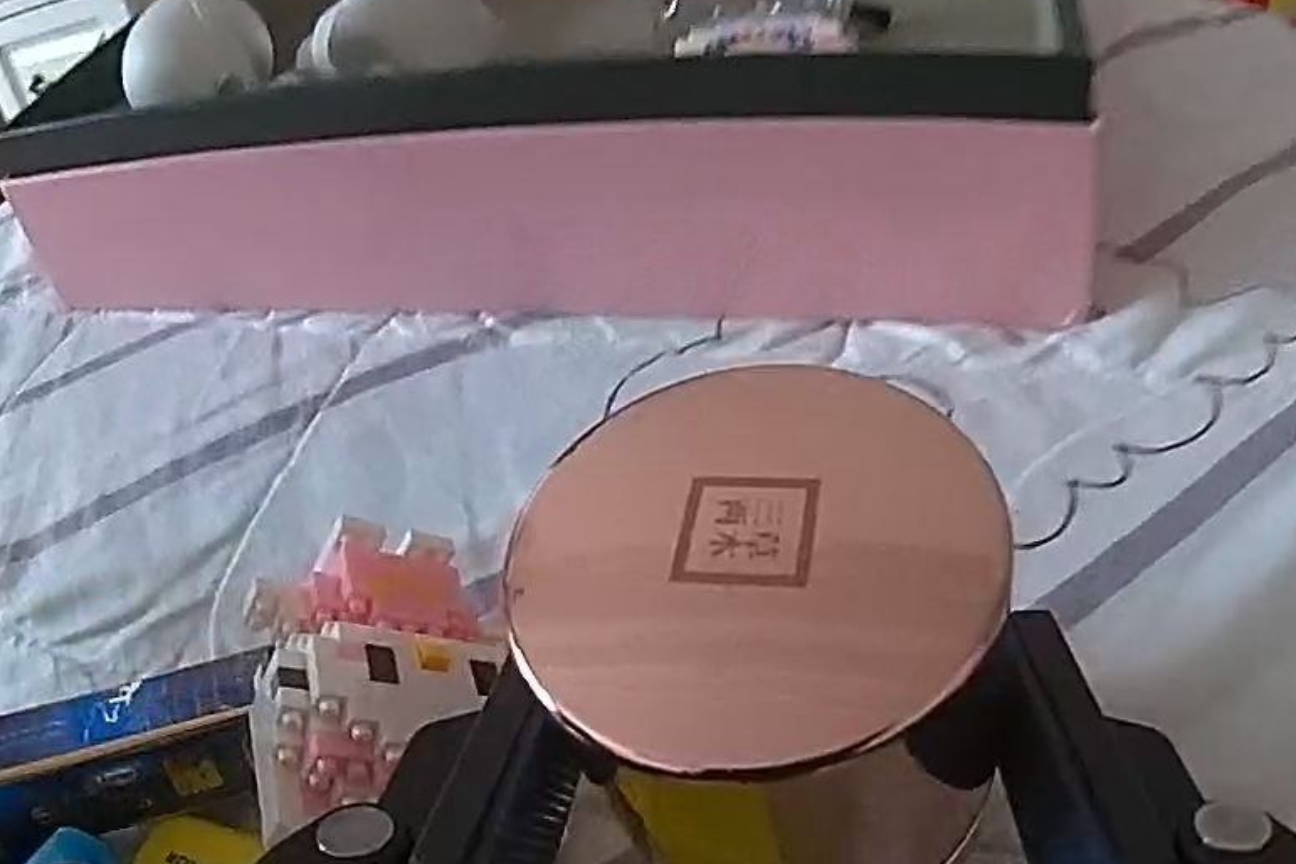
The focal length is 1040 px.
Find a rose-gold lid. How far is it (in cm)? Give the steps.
Location: (763, 570)
Edge pixels: (505, 578), (1009, 563)
Apparent size = sqrt((1009 - 505)**2 + (578 - 563)**2) = 504 px
True size ~ 4.8 cm
Distance from the camera = focal length * true size / apparent size = 1040 * 4.8 / 504 = 9.9 cm
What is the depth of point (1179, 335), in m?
0.19
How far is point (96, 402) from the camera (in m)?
0.21
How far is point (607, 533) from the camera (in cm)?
10.0
